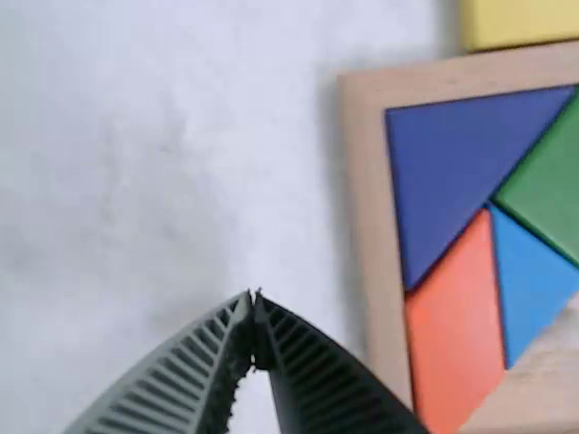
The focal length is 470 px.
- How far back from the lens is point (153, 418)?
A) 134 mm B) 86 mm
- B
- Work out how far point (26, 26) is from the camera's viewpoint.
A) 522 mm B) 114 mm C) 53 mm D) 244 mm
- B
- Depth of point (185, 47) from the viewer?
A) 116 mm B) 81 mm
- A
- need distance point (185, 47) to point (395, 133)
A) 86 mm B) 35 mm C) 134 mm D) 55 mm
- D
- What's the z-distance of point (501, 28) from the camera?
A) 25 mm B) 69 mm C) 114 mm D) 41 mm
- C
